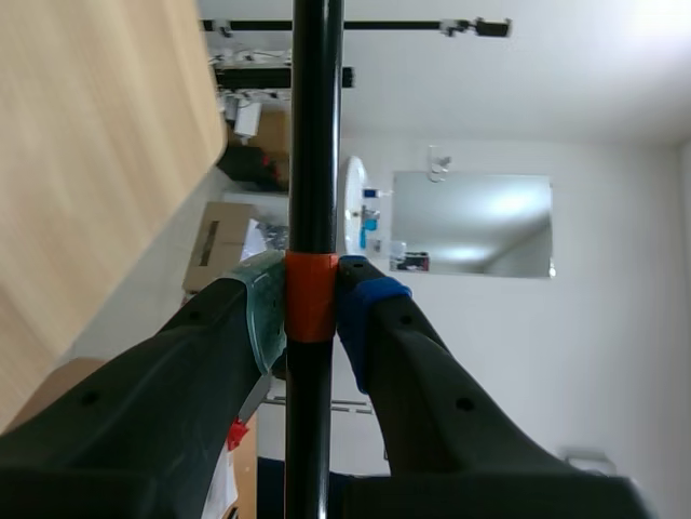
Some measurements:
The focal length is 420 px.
depth reading for point <360, 125> (m) = 2.48
3D distance between point <664, 239> and point <536, 337> (m) = 0.88
point <664, 239> z distance from camera (m) = 2.29
